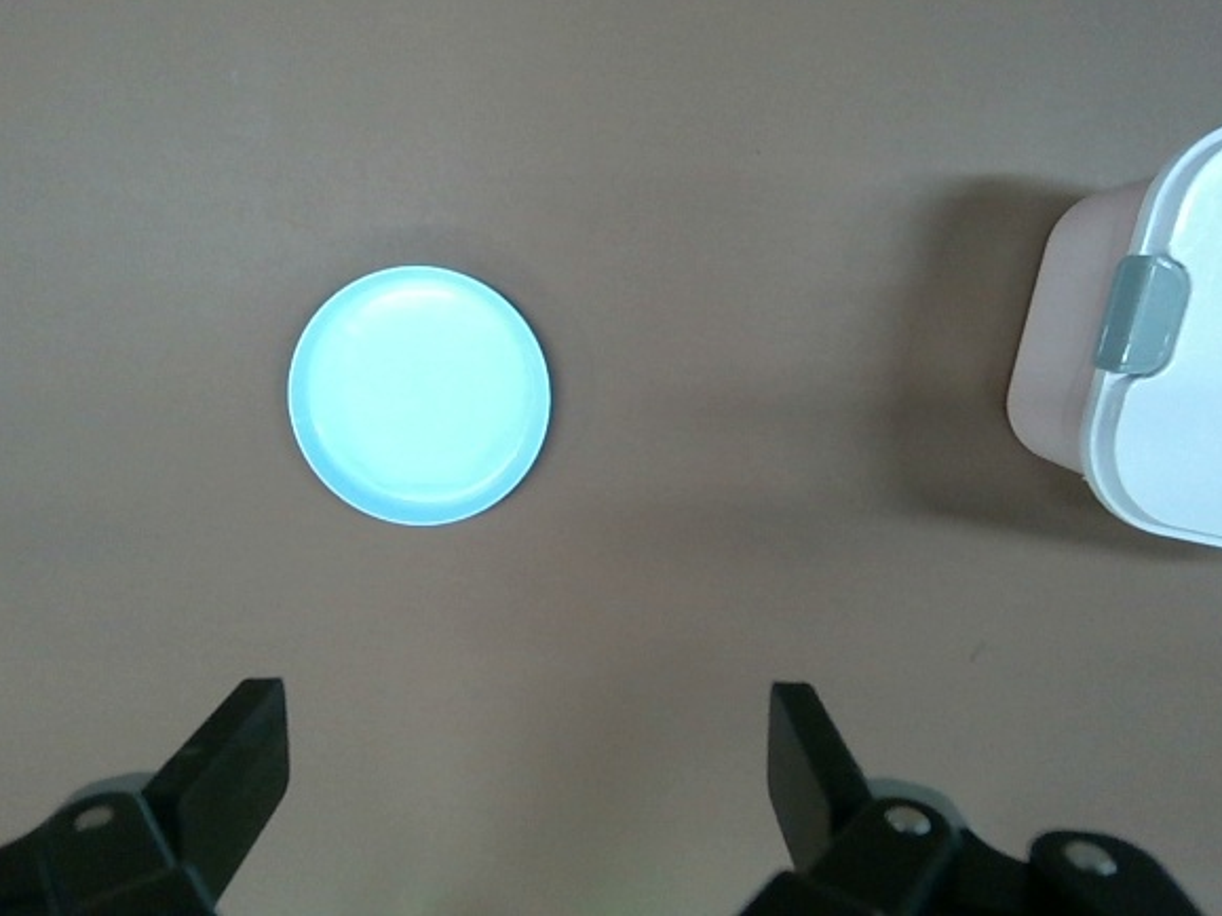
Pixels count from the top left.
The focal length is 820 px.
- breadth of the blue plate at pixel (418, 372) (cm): 18.6
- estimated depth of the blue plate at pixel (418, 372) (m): 0.593
